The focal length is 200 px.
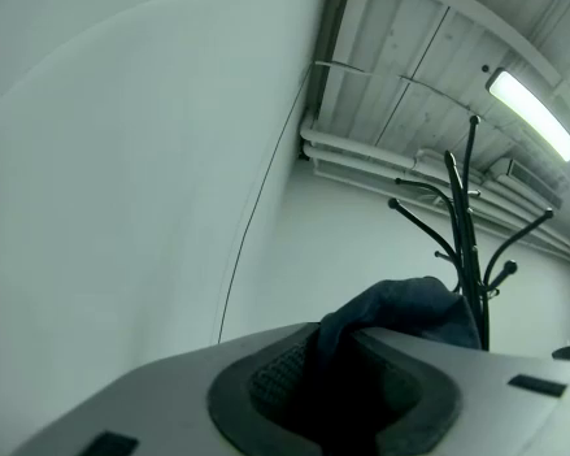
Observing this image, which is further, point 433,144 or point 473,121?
point 433,144

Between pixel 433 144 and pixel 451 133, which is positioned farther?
pixel 433 144

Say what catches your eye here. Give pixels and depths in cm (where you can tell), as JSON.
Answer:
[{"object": "dark cloth", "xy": [401, 307]}, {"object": "stand", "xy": [470, 240], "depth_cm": 29.5}]

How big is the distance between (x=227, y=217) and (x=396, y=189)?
1.746 metres

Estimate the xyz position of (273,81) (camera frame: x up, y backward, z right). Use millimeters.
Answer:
(511, -599, -60)

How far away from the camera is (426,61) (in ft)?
2.894

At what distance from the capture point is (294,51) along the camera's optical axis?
67.3 cm

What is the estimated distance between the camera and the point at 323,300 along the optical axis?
1.370 metres

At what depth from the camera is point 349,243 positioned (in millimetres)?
1544

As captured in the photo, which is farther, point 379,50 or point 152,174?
point 379,50

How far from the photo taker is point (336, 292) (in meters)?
1.391

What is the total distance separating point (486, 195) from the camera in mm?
1276

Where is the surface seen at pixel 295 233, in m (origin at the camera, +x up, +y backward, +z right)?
(-0.042, -1.571, 0.081)

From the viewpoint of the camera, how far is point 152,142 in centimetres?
23.3

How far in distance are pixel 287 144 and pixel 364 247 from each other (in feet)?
3.299

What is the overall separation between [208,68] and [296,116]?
43.46 inches

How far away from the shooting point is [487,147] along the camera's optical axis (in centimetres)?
115.7

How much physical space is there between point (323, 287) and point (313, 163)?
1073 millimetres
